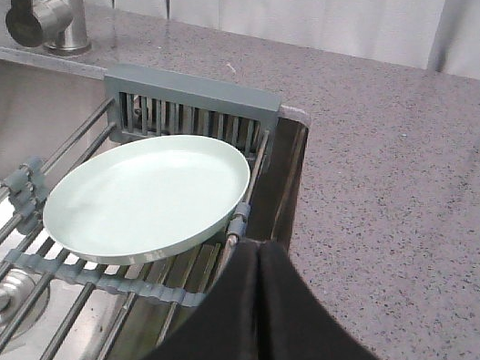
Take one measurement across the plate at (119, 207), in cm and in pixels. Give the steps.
Actual size ~ 17.4 cm
Endpoints: (47, 228), (248, 171)
Size in pixels = sqrt((248 - 47)**2 + (228 - 171)**2) = 209 px
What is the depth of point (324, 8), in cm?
60.2
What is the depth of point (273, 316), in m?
0.08
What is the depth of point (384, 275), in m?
0.31
